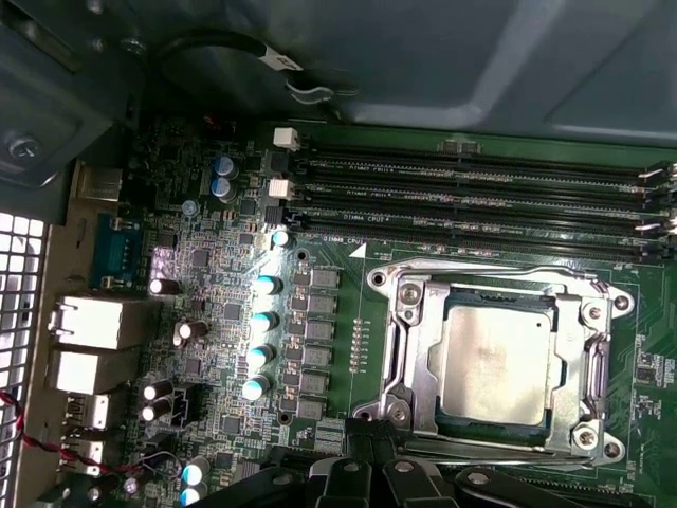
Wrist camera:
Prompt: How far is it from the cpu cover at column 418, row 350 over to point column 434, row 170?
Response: 2.8 inches

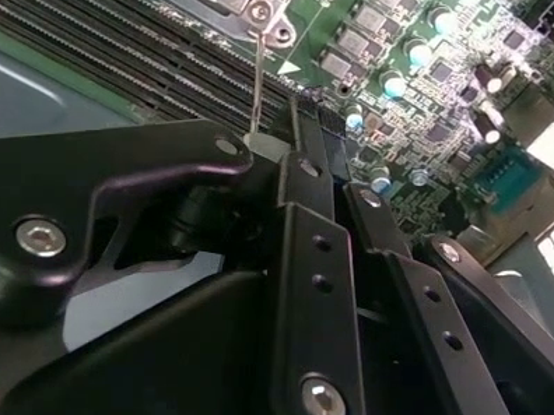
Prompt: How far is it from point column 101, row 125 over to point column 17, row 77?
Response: 1.4 inches

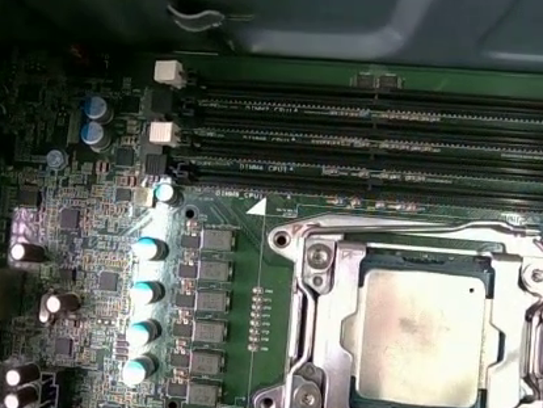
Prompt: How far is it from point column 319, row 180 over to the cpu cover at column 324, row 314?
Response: 1.8 inches

